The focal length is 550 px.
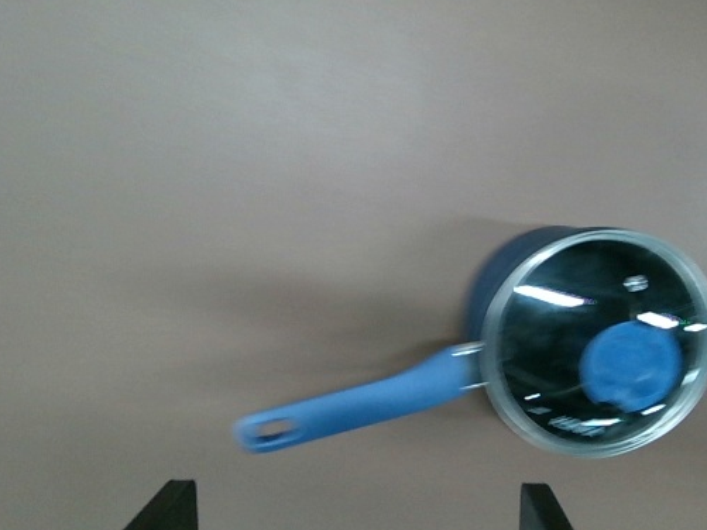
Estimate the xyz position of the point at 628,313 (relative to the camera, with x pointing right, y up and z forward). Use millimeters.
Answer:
(190, -33, 361)

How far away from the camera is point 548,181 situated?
0.449 meters

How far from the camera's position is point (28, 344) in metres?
0.456

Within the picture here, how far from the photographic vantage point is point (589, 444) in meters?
0.396

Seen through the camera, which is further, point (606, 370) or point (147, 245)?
point (147, 245)

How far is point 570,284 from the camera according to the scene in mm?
370

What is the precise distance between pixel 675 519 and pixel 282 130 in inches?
20.55

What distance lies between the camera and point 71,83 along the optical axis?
0.425 metres

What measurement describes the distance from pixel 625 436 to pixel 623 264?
13.3 cm

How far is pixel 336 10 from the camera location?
1.387 ft

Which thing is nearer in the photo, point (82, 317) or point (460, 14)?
point (460, 14)

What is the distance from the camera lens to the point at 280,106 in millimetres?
432

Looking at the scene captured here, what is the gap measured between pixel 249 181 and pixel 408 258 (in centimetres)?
14.2

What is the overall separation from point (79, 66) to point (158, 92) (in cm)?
5.8

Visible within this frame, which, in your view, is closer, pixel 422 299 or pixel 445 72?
pixel 445 72

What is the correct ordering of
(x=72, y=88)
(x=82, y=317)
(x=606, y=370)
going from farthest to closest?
(x=82, y=317) > (x=72, y=88) > (x=606, y=370)

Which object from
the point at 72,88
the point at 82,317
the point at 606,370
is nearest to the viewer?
the point at 606,370

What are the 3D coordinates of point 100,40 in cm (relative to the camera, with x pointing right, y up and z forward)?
(-18.5, 16.5, 42.1)

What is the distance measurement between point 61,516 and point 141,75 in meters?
0.377

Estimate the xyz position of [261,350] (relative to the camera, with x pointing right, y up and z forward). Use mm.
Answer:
(-76, -72, 464)

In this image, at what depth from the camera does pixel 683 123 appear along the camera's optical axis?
44.5 cm

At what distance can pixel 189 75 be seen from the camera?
0.427 m

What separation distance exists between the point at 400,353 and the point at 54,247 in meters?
0.289
